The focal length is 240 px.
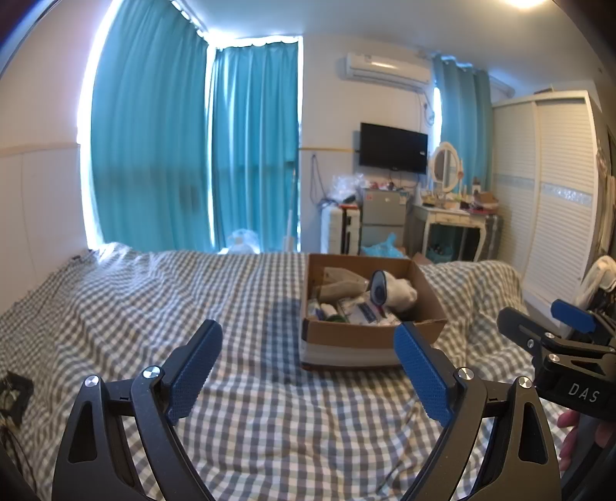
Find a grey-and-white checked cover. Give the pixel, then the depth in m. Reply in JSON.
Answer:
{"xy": [153, 301], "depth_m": 0.422}

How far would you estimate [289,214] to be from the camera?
7.742 ft

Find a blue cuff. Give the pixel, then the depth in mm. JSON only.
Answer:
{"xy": [379, 288], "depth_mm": 360}

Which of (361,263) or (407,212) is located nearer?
(361,263)

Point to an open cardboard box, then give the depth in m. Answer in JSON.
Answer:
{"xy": [369, 335], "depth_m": 0.295}

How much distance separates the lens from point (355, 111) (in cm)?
191.9

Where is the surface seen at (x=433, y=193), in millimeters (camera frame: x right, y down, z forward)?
(1259, -638, 2022)

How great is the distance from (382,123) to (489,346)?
7.317 feet

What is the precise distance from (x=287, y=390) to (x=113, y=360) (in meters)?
0.264

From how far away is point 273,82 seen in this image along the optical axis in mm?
1889

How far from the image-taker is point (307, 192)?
87.80 inches

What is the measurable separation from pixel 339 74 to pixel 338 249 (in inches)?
68.07

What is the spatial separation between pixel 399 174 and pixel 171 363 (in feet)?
7.948

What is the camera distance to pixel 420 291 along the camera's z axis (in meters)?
0.400

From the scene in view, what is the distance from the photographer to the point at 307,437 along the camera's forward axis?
21.9 cm

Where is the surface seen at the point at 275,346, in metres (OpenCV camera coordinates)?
(-0.050, 0.147, 0.377)

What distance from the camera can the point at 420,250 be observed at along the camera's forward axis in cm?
202.3

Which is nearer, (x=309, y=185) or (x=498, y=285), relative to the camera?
(x=498, y=285)

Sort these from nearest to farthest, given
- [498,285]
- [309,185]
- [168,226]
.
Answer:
[498,285]
[168,226]
[309,185]

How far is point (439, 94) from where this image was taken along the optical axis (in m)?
1.751
